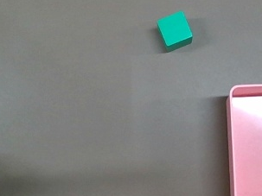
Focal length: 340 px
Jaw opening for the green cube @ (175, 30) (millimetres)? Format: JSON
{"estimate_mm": 53}
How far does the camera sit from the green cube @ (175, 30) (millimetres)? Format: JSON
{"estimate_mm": 586}
